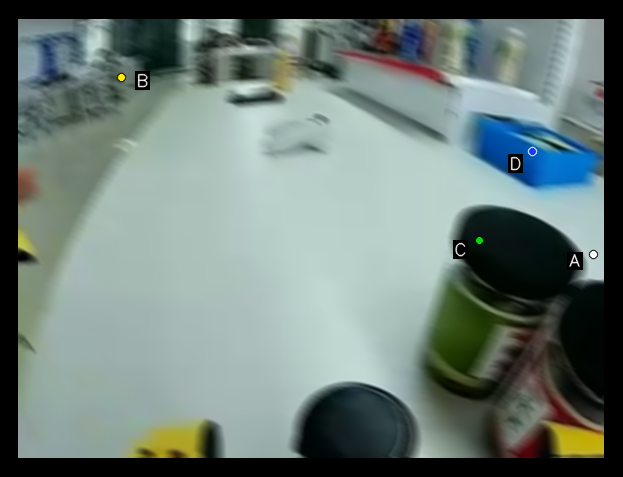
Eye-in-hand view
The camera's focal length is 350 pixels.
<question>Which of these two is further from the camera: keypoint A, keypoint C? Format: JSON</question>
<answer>{"answer": "keypoint A"}</answer>
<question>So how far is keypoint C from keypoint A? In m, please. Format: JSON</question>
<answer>{"answer_m": 0.373}</answer>
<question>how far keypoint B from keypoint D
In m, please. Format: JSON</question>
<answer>{"answer_m": 7.660}</answer>
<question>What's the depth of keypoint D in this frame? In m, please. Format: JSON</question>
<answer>{"answer_m": 0.554}</answer>
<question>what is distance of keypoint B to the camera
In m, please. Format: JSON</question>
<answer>{"answer_m": 5.856}</answer>
